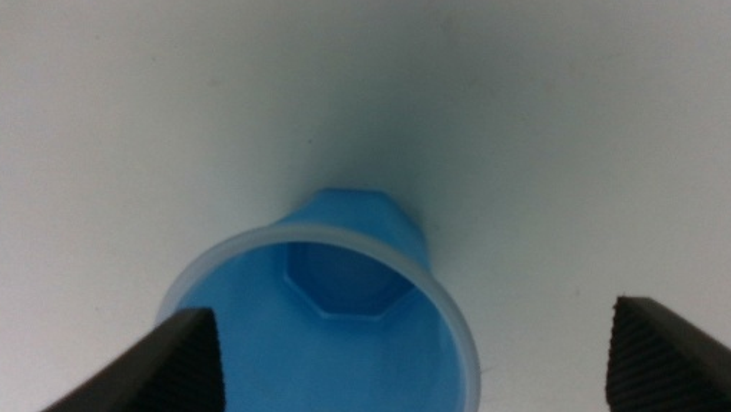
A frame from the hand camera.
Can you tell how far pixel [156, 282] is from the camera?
Approximately 8.5 inches
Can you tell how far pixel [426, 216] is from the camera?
Approximately 8.1 inches
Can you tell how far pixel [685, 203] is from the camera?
Approximately 7.8 inches
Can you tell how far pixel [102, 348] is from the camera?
Approximately 8.8 inches
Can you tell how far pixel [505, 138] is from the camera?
Approximately 7.8 inches
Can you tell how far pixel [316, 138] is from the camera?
Approximately 8.0 inches
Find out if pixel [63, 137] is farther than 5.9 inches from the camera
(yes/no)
Yes
